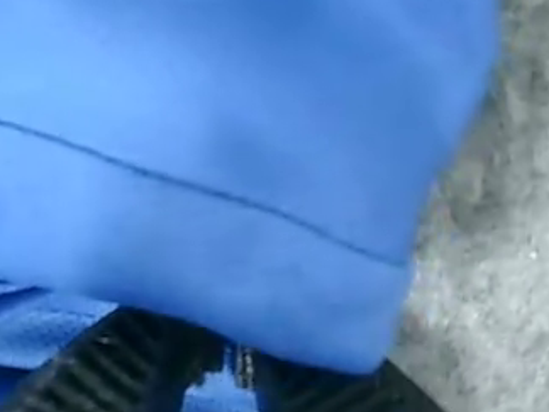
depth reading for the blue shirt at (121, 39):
102mm
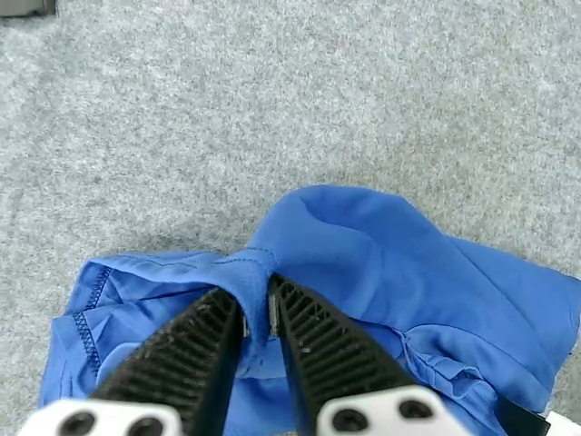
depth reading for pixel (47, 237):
263mm
